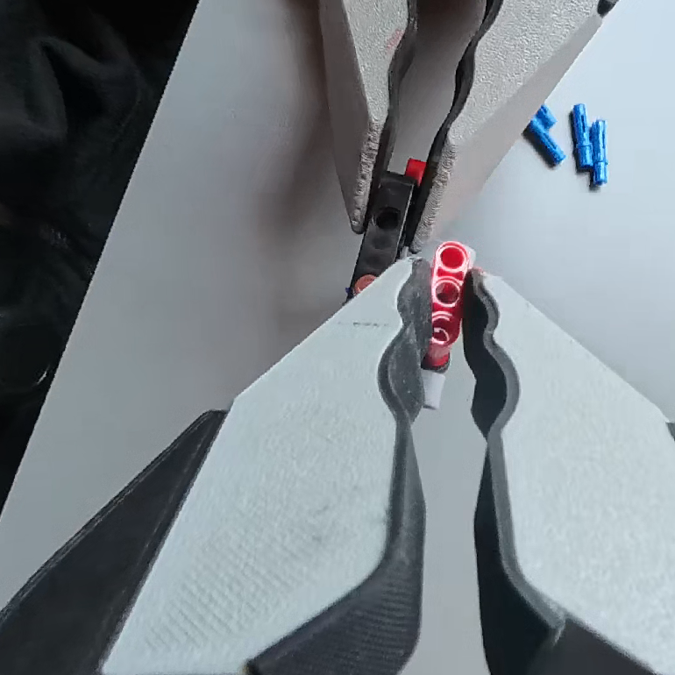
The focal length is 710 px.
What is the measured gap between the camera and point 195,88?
0.251m

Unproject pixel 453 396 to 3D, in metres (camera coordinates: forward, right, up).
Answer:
(0.235, 0.041, -0.020)

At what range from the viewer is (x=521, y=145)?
251mm

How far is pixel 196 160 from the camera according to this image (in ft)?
0.811

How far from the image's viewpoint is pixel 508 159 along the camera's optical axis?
0.250 m

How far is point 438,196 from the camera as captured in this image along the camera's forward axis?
0.153m

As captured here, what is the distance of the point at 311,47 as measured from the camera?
255 millimetres

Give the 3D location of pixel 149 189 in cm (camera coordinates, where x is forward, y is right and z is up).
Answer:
(24.5, -5.8, 4.8)

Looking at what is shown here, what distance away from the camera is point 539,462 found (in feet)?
0.280

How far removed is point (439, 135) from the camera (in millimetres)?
149

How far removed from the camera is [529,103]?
0.494 feet
